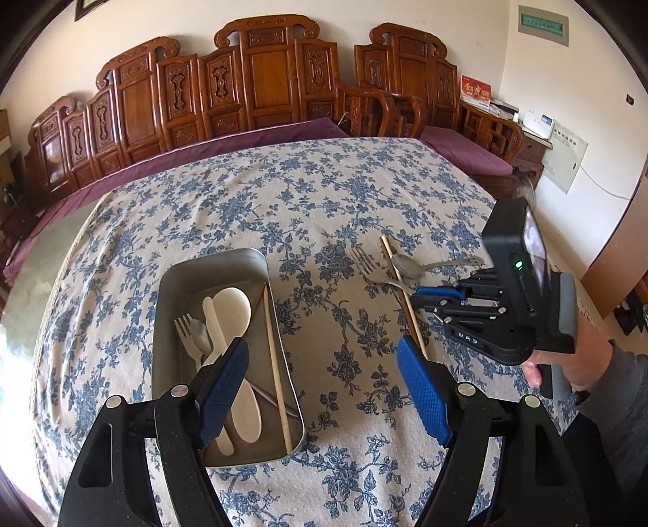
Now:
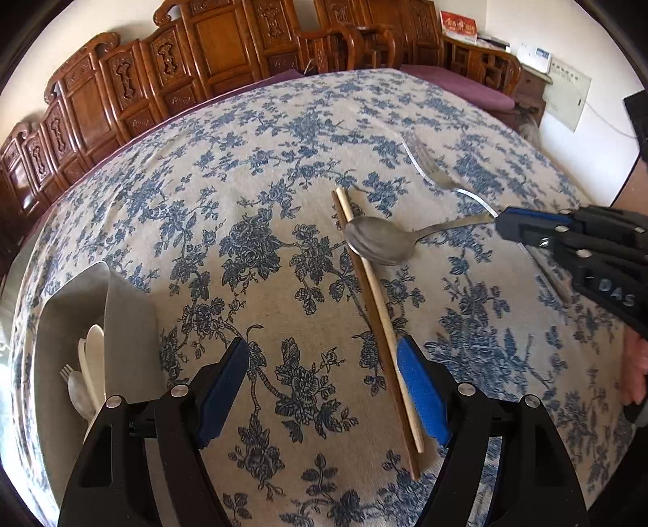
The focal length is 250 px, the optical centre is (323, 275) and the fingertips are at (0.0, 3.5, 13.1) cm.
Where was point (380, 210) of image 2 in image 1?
[406, 252]
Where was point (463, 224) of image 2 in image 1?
[450, 264]
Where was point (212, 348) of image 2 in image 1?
[317, 310]
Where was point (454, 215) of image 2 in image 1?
[446, 258]
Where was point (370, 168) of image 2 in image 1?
[401, 226]
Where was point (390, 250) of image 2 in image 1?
[412, 272]
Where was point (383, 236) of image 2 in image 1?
[408, 265]
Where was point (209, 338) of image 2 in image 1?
[314, 306]
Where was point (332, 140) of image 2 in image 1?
[377, 202]
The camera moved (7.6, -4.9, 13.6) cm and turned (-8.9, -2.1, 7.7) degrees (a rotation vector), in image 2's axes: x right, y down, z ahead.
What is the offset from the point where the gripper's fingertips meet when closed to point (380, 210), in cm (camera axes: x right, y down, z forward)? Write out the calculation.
Same point in image 1: (406, 252)
Lens distortion: too large to triangulate
Depth ≈ 18.7 cm
Right of the camera ≈ 4.5 cm
Down from the camera ≈ -5.1 cm
Offset = (right, down, depth) − fingertips = (4.5, -5.1, 18.7) − (0.0, 3.5, 13.1) = (4.5, -8.6, 5.6) cm
Between the fingers? no
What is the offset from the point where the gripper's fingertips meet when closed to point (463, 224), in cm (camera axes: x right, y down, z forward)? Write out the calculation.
Same point in image 1: (450, 264)
Lens distortion: too large to triangulate
Depth ≈ 17.3 cm
Right of the camera ≈ 11.1 cm
Down from the camera ≈ -4.1 cm
Offset = (right, down, depth) − fingertips = (11.1, -4.1, 17.3) − (0.0, 3.5, 13.1) = (11.1, -7.6, 4.2) cm
Between the fingers? no
